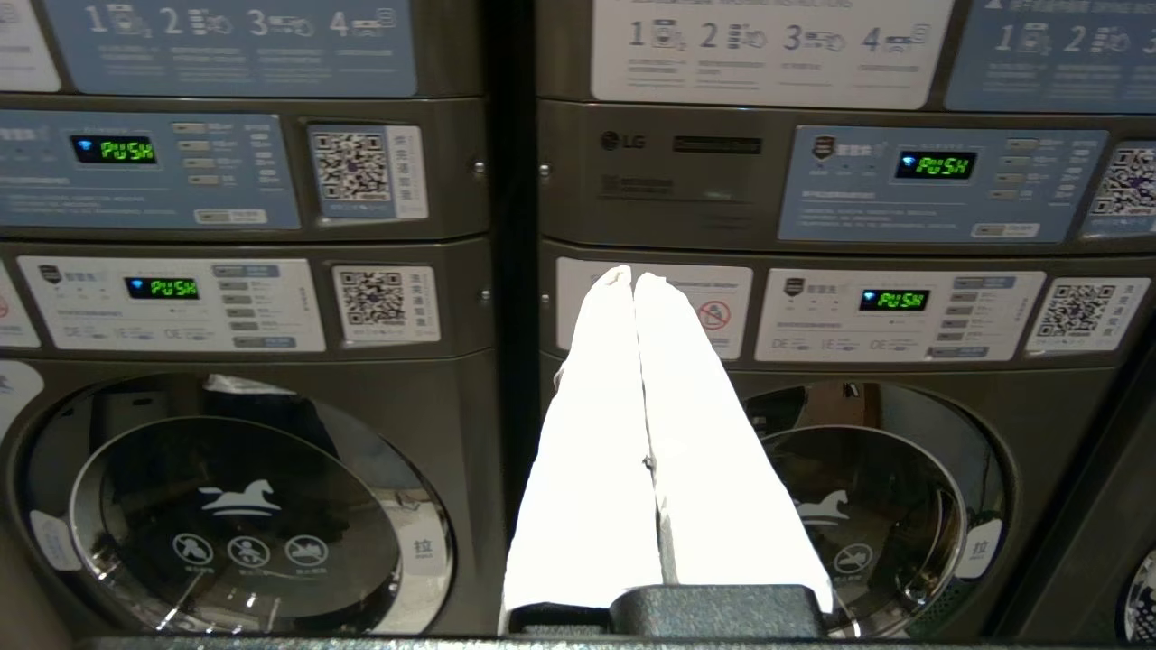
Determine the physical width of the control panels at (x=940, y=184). 10.8 centimetres.
